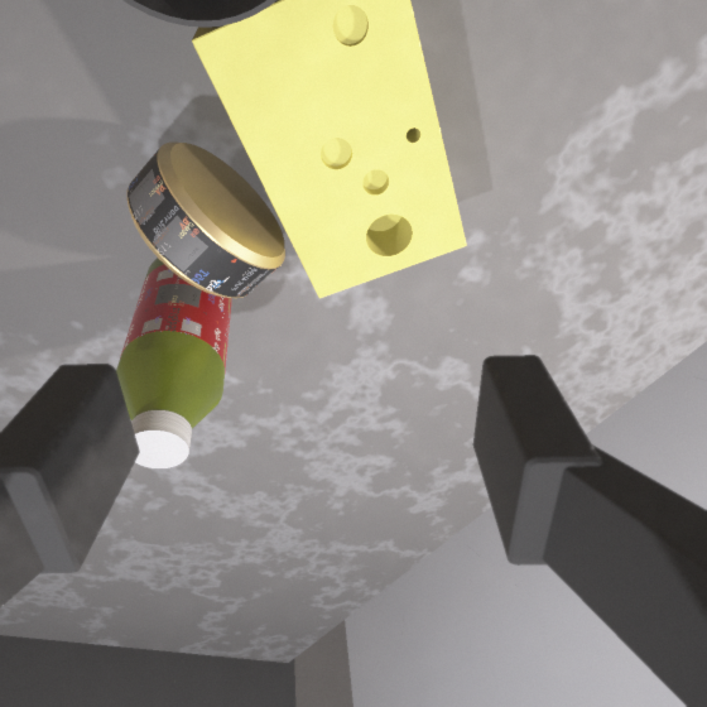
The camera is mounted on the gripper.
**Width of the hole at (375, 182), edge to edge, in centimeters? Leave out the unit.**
1.4

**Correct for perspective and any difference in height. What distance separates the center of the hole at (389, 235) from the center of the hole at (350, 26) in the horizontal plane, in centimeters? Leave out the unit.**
10.5

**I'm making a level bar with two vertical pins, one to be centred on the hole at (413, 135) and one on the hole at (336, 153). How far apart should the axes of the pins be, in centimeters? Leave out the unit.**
3.9

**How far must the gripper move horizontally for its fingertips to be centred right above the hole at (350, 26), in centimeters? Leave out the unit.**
3.9

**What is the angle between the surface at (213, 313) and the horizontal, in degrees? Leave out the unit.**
90

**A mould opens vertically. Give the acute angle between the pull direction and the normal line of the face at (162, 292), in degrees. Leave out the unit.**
90

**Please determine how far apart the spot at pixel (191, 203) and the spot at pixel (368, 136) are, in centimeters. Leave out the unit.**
9.2

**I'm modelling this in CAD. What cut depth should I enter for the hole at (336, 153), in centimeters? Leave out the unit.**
0.5

